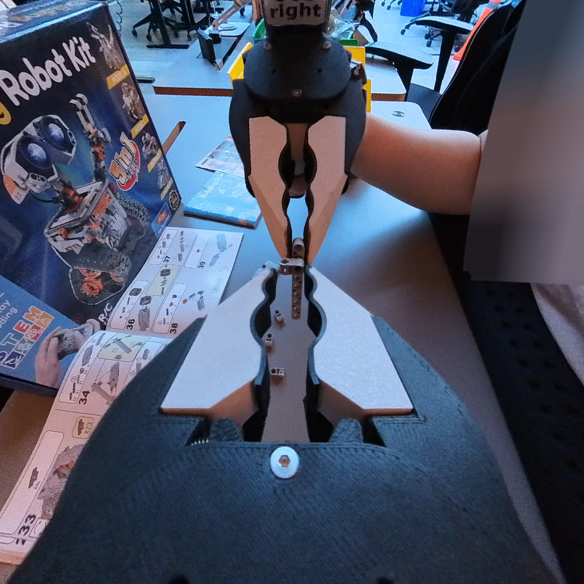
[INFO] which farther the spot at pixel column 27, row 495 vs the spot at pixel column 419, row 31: the spot at pixel column 419, row 31
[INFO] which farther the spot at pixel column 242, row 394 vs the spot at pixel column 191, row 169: the spot at pixel column 191, row 169
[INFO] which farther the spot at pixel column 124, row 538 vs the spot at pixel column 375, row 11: the spot at pixel column 375, row 11
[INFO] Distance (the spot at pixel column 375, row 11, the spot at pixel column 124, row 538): 6003 mm
